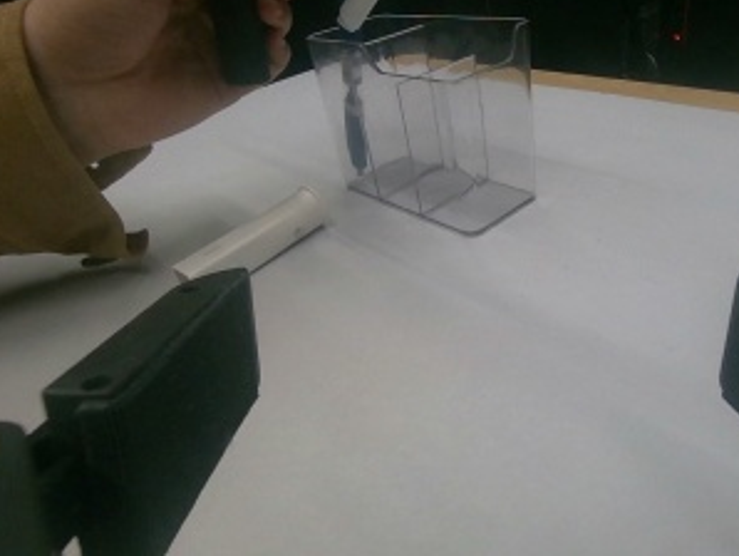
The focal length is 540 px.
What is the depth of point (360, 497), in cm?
17.4
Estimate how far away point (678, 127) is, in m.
0.380
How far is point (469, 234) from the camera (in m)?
0.301
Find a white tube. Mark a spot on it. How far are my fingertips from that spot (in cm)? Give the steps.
Where the fingertips would meet: pixel (471, 289), depth ≈ 11.2 cm
White tube: pixel (251, 244), depth ≈ 29.2 cm
Ahead = object depth - fingertip depth = 29.2 - 11.2 = 18.0 cm
Right of the fingertips ≈ -10.5 cm
Down from the fingertips ≈ -1.4 cm
Distance = √(ahead² + right² + down²) = √(18.0² + (-10.5)² + (-1.4)²) = 20.9 cm
